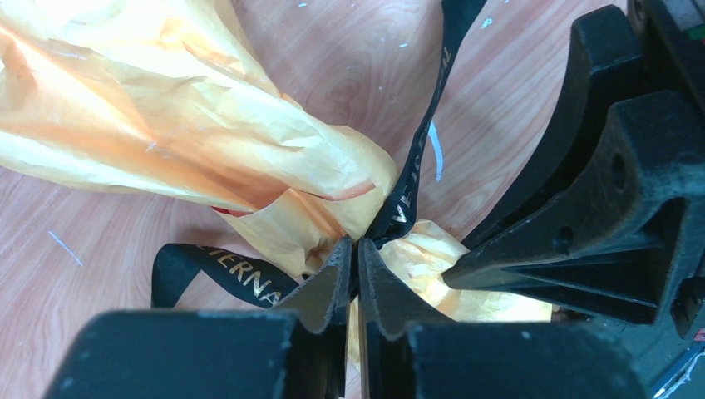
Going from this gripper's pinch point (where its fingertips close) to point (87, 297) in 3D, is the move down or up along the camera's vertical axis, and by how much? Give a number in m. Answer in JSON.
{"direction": "down", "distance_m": 0.031}

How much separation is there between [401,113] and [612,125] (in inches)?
4.87

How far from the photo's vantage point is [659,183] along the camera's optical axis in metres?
0.062

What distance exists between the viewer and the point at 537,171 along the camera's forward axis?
0.119 metres

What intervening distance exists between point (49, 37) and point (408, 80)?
145 millimetres

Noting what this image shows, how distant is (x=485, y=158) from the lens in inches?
7.66

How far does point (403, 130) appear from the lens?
18.9cm

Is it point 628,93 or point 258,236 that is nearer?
point 628,93

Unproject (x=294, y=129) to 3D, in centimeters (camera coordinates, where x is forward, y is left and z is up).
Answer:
(11.8, 2.1, 2.4)

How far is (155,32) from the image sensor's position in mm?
111

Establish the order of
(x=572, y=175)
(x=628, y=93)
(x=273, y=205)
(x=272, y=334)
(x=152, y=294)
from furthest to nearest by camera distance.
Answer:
(x=152, y=294)
(x=273, y=205)
(x=572, y=175)
(x=628, y=93)
(x=272, y=334)

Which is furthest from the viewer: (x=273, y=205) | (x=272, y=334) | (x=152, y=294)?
(x=152, y=294)

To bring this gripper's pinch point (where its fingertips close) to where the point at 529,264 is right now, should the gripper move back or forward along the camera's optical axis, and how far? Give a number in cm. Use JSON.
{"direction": "back", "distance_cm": 2.6}

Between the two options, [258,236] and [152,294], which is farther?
[152,294]

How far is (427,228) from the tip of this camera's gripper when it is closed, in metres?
0.033

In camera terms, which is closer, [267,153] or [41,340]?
[267,153]

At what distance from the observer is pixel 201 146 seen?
0.419 feet

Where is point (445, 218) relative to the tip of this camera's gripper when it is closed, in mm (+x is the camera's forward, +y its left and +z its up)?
(46, -48, 9)

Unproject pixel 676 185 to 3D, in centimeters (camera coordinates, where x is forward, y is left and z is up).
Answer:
(6.1, -5.4, 0.3)

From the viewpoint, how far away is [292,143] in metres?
0.121

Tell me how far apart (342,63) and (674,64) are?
0.141 metres

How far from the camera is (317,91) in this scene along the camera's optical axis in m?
0.183

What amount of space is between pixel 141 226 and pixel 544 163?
18.4cm

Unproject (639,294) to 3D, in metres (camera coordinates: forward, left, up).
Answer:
(0.110, -0.087, -0.028)

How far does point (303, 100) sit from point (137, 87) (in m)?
0.082

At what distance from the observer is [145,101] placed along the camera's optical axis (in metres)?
0.118

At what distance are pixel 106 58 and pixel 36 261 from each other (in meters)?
0.131
